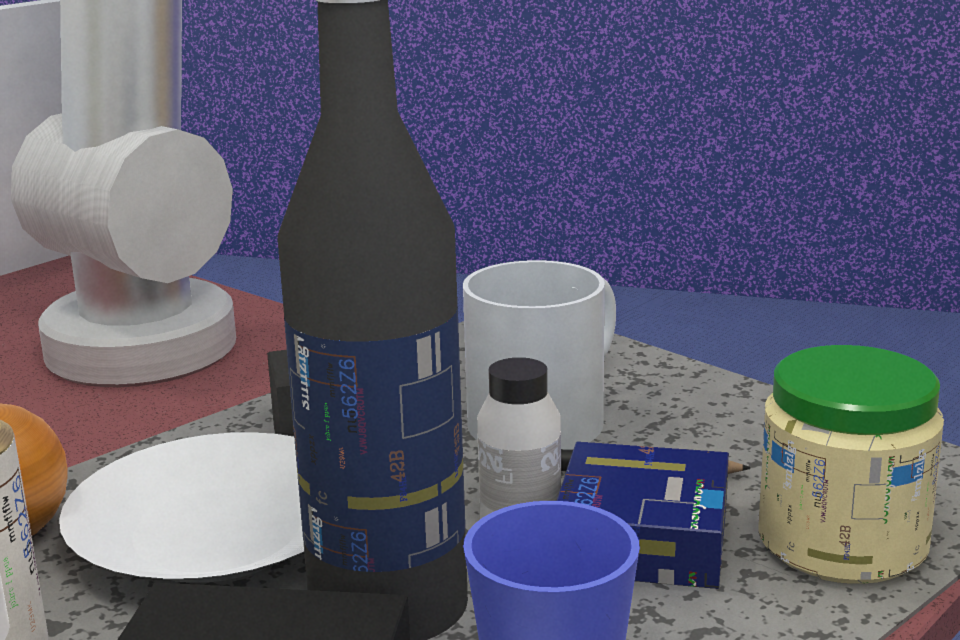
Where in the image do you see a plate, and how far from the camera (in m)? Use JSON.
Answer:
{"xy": [191, 509], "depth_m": 0.720}

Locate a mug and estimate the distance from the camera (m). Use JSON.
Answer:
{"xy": [542, 336], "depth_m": 0.752}

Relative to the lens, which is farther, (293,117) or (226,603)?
(293,117)

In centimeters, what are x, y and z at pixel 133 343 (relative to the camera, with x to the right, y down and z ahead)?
(-22.9, 1.6, 88.1)

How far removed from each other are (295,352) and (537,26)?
2.490 meters

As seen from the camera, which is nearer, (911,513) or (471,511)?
(911,513)

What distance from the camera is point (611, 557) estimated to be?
53.1cm

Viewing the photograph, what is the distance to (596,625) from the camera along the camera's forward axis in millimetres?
493

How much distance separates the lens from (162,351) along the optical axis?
34.97 inches

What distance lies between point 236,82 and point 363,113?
9.165ft

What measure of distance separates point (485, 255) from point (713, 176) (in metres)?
0.582

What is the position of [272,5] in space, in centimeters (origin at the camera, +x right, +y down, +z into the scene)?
(-48.8, -74.0, 313.3)

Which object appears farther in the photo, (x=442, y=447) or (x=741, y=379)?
(x=741, y=379)

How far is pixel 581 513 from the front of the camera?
538 millimetres

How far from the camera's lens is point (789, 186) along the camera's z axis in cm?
291.6

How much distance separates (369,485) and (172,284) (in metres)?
0.388

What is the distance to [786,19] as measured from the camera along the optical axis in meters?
2.793

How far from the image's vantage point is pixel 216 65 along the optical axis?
10.607 ft

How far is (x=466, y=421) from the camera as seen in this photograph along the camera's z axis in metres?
0.823
